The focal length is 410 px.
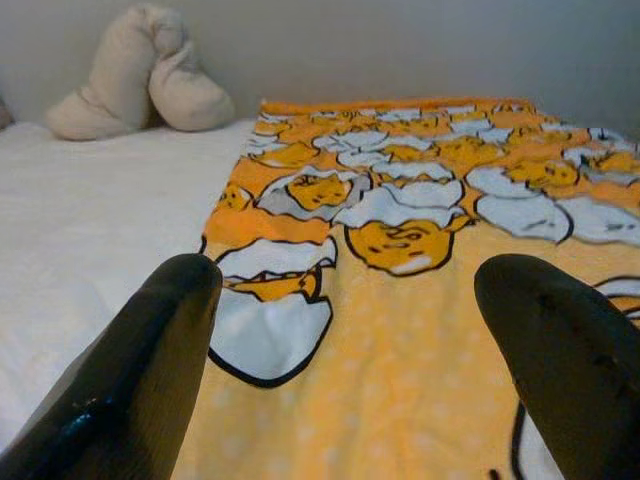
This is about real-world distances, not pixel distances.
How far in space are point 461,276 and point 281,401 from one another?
223mm

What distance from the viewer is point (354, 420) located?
0.841ft

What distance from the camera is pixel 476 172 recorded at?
2.195ft

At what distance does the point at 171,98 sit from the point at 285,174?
51.5cm

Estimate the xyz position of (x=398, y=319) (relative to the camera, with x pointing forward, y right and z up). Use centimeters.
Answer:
(34.2, 6.7, -6.9)

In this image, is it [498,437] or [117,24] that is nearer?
[498,437]

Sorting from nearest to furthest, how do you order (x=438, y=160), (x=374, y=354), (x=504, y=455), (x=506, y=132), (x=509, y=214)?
1. (x=504, y=455)
2. (x=374, y=354)
3. (x=509, y=214)
4. (x=438, y=160)
5. (x=506, y=132)

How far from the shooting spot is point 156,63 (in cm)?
103.4

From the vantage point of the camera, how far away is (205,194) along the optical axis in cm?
66.2

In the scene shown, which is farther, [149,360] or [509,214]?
[509,214]

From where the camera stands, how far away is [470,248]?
1.469 ft

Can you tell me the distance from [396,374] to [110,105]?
1.043 metres

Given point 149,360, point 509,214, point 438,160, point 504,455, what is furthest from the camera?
point 438,160

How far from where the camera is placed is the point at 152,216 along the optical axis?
0.593m

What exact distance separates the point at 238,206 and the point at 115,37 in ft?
2.342

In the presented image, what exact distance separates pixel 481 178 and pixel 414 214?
0.186 m

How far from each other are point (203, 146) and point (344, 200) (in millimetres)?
469

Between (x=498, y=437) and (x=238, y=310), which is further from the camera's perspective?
(x=238, y=310)

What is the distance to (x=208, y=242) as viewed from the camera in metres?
0.488

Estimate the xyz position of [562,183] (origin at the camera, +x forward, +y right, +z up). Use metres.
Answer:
(0.602, 0.361, 0.080)

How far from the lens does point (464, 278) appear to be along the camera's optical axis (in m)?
0.395

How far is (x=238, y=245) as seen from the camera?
1.569 feet

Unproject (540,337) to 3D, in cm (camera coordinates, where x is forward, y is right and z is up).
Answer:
(8.0, 4.3, -2.0)
